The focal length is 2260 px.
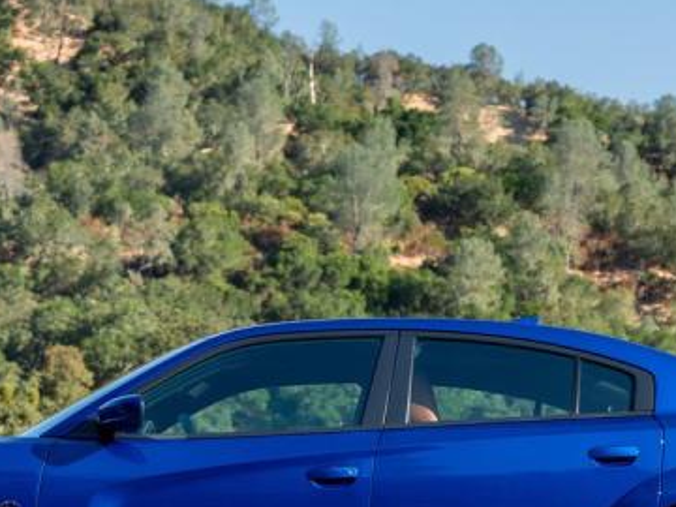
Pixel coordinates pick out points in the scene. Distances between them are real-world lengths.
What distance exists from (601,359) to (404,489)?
0.92m

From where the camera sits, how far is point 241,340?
26.0 feet

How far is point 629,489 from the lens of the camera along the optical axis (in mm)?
7579

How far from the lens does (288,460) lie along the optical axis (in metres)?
7.54

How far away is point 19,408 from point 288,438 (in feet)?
203

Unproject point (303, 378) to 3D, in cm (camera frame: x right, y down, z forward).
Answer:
(-12, 43, 785)

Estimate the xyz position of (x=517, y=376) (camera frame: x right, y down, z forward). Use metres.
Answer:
(0.62, 0.43, 7.86)

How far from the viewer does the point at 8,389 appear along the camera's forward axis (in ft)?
227

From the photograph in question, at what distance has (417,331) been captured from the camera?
792 centimetres

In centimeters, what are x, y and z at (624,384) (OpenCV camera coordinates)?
(100, 45, 788)

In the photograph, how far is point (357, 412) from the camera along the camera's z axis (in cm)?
774

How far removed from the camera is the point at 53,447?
25.0 feet

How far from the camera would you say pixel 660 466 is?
7611 millimetres

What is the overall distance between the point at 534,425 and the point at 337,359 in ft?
2.39

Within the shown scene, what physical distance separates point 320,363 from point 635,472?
1.16m

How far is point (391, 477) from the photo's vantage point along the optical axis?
24.7 feet

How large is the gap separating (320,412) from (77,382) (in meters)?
65.4

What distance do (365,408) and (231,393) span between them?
0.47 meters
